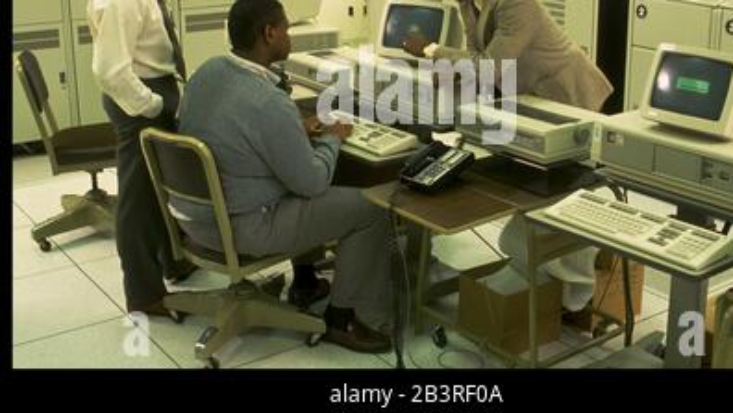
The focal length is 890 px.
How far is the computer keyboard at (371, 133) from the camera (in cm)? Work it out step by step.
Edge pixels: (325, 118), (415, 147)
Actual size across the line of sight: about 33.0 cm
Size in pixels = sqrt((415 - 325)^2 + (147 - 118)^2) = 95 px
Distance = focal length * actual size / size in pixels = 890 * 33.0 / 95 = 309.2 cm
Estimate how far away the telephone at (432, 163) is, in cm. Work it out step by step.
Edge pixels: (411, 188), (459, 146)
Actual size across the line of sight: about 20.1 cm
Size in pixels = sqrt((459 - 411)^2 + (188 - 146)^2) = 64 px
Distance = focal length * actual size / size in pixels = 890 * 20.1 / 64 = 279.5 cm
